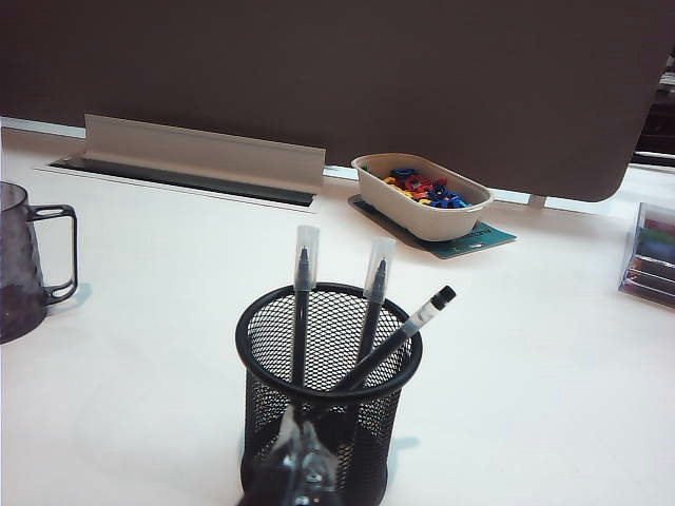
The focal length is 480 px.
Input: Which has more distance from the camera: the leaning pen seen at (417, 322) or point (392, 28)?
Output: point (392, 28)
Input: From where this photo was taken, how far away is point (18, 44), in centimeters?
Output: about 72.5 centimeters
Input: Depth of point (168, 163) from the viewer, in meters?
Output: about 0.725 meters
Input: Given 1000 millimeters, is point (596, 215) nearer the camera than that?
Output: yes
